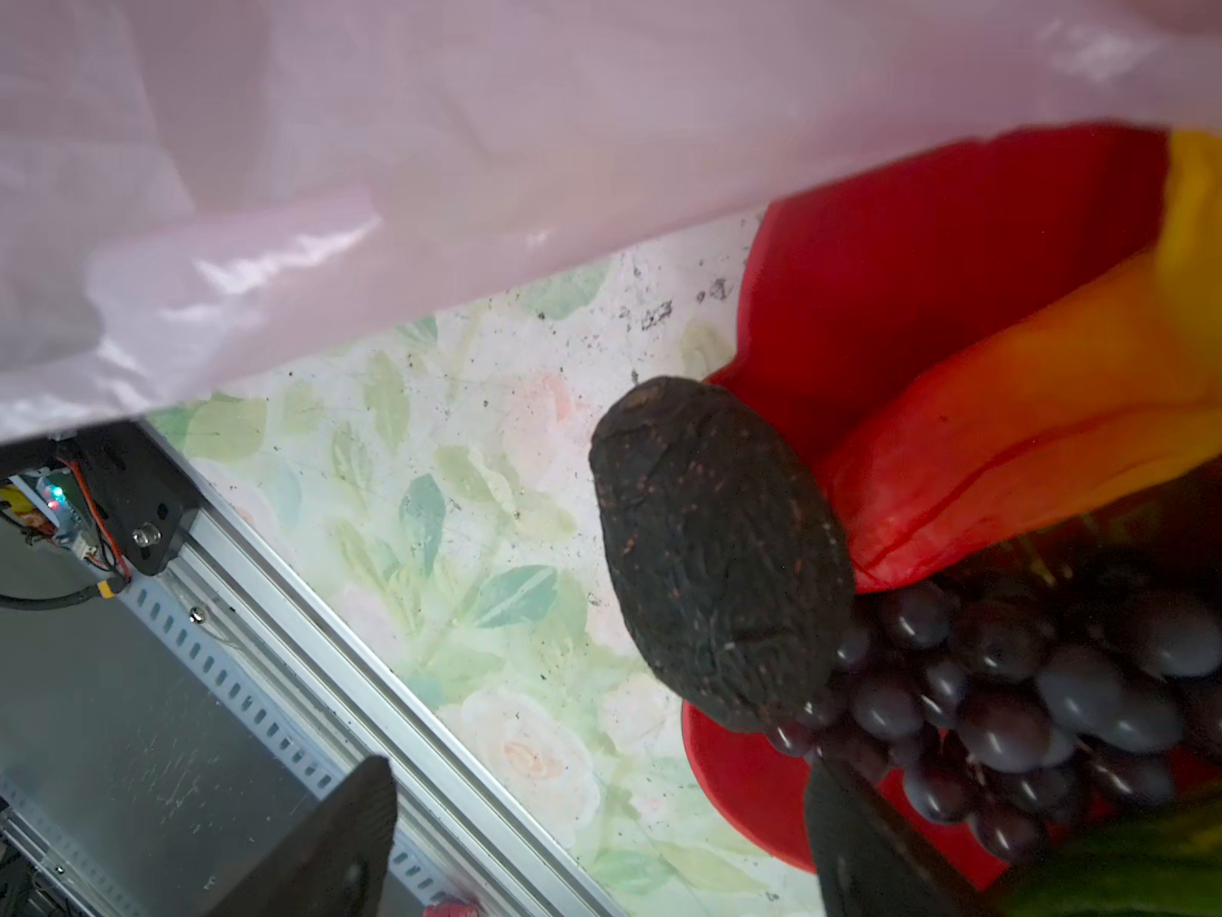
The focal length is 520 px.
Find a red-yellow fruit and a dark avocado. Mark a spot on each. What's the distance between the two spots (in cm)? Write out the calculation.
Red-yellow fruit: at (1075, 383), depth ≈ 11.3 cm
Dark avocado: at (717, 552), depth ≈ 10.1 cm
Gap in the image plane ≈ 8.8 cm
Depth gap = 11.3 - 10.1 = 1.2 cm
Total distance = √(gap in the image plane² + depth gap²) = √(8.8² + 1.2²) = 8.9 cm
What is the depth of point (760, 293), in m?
0.116
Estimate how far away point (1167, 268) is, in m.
0.092
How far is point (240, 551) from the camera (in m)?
0.279
